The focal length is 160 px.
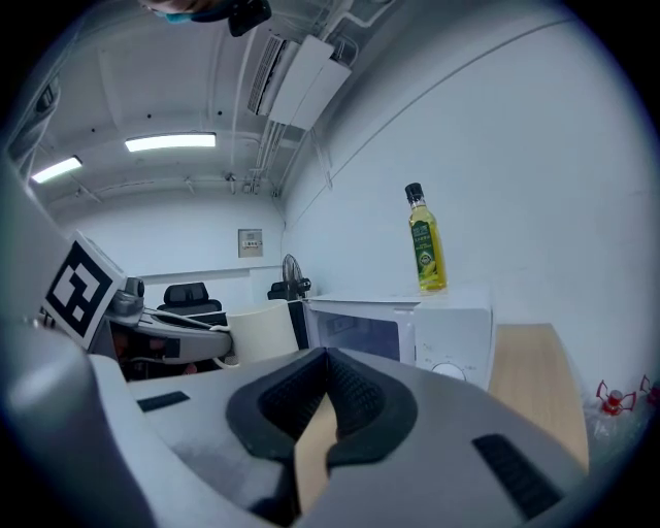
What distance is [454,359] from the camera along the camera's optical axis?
0.391 ft

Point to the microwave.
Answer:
(413, 329)

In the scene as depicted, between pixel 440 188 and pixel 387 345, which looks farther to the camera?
pixel 440 188

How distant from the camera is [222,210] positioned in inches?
94.01

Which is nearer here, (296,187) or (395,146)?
(395,146)

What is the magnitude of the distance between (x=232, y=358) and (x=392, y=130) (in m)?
1.40

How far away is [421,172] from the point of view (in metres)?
0.75

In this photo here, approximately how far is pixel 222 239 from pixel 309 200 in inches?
67.28

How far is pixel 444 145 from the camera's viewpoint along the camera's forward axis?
0.60 meters

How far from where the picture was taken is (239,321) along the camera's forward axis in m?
0.15

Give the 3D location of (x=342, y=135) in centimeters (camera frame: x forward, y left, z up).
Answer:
(129.4, -12.5, 134.9)

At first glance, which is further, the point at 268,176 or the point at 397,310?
the point at 268,176

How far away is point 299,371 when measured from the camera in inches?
2.76

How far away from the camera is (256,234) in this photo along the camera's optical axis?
2.66 meters

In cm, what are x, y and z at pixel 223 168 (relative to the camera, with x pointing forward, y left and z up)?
(199.9, 175.5, 164.5)

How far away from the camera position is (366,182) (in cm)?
111.9

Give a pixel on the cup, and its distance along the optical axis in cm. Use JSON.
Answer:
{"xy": [263, 331], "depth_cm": 15.5}

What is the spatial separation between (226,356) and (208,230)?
3.00 metres

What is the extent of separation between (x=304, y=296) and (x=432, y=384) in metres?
1.80
